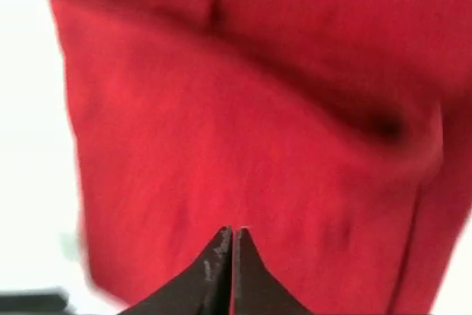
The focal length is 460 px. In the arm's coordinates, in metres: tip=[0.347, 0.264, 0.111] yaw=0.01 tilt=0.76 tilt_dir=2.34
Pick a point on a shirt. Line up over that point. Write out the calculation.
Shirt: pixel (253, 136)
Spot straight below the gripper: (337, 170)
Gap right in the image ≈ -0.048 m
Gap up in the image ≈ 0.009 m
Image right, in the arm's axes = (cos(yaw), sin(yaw)) = (cos(0.01), sin(0.01)) = (1.000, 0.010)
Image up, in the arm's axes = (-sin(yaw), cos(yaw)) = (-0.010, 1.000)
Move = gap right × image right + gap up × image up = -0.048 × (1.000, 0.010) + 0.009 × (-0.010, 1.000) = (-0.048, 0.009) m
New position = tip + move = (0.347, 0.264) + (-0.048, 0.009) = (0.299, 0.273) m
Distance to move = √((-0.048)² + 0.009²) = 0.049 m
Lined up before the move (within 0.02 m)? 0.049 ≥ 0.02, so no
